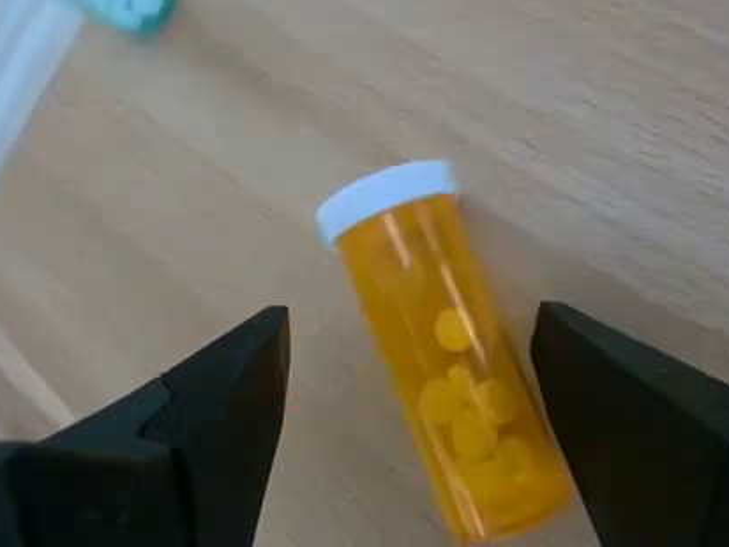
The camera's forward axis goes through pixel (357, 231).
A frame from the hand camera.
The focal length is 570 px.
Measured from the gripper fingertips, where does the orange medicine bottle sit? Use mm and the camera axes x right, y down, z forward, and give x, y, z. -7, -21, -9
